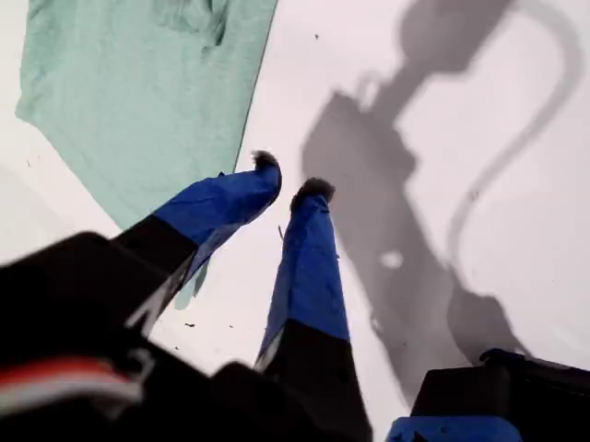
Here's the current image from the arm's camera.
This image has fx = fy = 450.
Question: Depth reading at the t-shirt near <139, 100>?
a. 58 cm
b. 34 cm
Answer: b. 34 cm

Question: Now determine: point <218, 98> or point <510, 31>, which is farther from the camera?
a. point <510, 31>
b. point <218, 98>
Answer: b. point <218, 98>

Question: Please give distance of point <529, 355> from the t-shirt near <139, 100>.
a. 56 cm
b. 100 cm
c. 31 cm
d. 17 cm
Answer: c. 31 cm

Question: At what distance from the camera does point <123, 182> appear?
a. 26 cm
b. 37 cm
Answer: b. 37 cm

